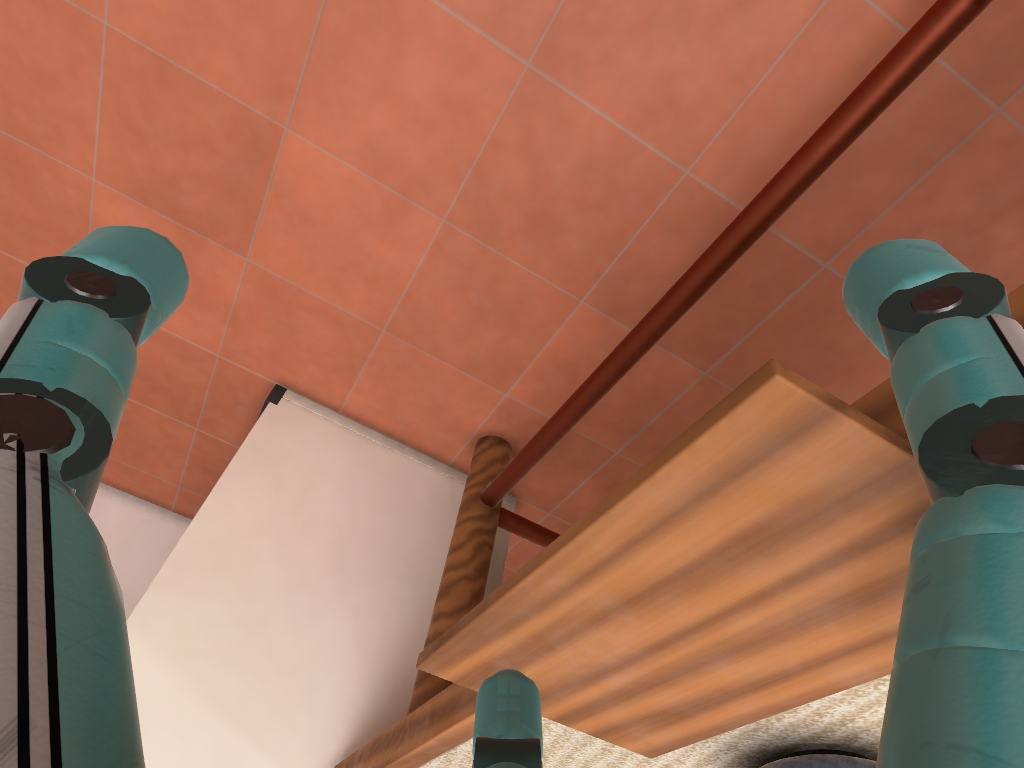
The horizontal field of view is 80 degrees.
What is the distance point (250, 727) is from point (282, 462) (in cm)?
51.0

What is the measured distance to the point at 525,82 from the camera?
36.27 inches

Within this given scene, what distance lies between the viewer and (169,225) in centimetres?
118.1

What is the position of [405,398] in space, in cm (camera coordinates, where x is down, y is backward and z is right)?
(3.3, -139.9, -24.6)

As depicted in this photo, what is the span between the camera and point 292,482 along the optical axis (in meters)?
1.29

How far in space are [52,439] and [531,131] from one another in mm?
991

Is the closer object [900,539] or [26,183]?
[900,539]

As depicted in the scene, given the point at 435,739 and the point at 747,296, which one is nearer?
the point at 435,739

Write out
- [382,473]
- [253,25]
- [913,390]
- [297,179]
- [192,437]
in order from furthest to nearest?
1. [192,437]
2. [382,473]
3. [297,179]
4. [253,25]
5. [913,390]

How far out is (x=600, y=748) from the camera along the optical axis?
24.95 inches

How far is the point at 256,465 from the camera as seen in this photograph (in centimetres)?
127.2

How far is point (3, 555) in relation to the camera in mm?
56

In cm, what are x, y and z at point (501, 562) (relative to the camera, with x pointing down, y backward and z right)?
(42.2, -143.1, -2.5)

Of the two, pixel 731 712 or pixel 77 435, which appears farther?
pixel 731 712

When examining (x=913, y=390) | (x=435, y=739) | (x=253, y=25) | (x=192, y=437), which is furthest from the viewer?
(x=192, y=437)

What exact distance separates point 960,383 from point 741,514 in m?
0.28

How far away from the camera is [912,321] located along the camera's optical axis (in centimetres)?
9.4

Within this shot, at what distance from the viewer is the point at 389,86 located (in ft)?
3.13

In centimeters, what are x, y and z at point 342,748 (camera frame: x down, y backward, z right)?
(61.9, -102.9, -28.8)

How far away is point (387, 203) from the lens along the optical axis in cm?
108.5

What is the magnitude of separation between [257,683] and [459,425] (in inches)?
25.71

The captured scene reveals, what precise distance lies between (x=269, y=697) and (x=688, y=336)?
0.99 metres

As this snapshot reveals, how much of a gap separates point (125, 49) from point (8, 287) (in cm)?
70.3
